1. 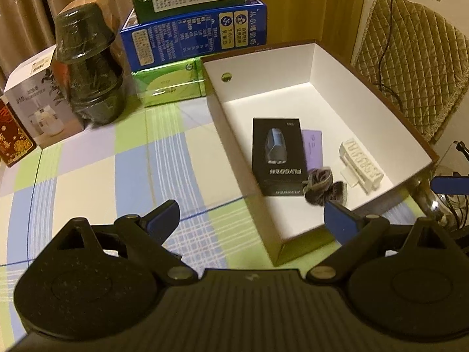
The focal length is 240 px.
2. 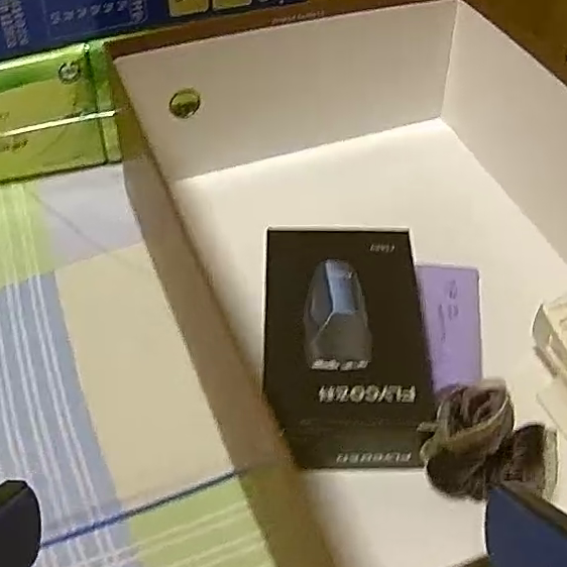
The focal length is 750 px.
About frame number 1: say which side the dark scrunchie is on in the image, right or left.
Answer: Right
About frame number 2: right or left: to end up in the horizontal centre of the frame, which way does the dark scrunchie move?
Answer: Left
